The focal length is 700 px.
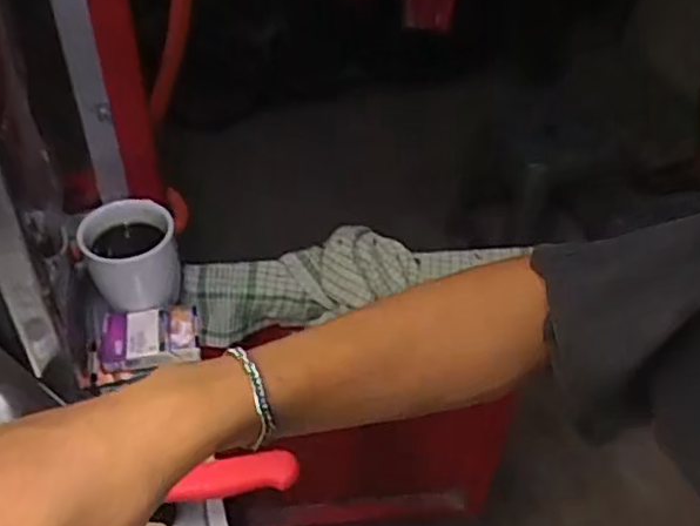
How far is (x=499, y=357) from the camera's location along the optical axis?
37.4cm

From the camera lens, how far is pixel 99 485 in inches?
10.65

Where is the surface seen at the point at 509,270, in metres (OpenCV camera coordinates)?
(0.091, 0.004, 0.400)

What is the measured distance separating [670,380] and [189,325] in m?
0.424

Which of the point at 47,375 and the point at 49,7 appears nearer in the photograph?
the point at 47,375

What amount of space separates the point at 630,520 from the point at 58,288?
121.2 cm

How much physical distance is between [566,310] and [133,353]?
39.7 cm

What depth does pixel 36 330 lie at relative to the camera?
19.65 inches

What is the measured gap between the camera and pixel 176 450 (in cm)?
28.6

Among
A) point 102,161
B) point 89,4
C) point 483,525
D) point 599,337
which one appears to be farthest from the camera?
point 483,525

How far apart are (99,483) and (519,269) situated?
9.71 inches

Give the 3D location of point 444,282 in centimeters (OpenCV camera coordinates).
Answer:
(5.3, 1.1, 39.1)

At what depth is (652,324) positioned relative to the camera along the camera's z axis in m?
0.324

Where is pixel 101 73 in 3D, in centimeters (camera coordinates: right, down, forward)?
(-23.0, -17.6, 65.2)

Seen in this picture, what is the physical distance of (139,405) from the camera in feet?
0.952

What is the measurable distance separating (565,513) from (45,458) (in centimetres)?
129.6

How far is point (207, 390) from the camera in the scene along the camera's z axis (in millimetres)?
304

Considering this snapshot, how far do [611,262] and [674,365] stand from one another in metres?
0.065

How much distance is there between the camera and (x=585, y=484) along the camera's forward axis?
4.459ft

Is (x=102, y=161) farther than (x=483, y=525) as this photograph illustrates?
No

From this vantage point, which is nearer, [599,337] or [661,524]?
[599,337]

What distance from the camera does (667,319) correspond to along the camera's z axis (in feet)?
1.043

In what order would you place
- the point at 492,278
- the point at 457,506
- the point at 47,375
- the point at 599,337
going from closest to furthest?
the point at 599,337
the point at 492,278
the point at 47,375
the point at 457,506
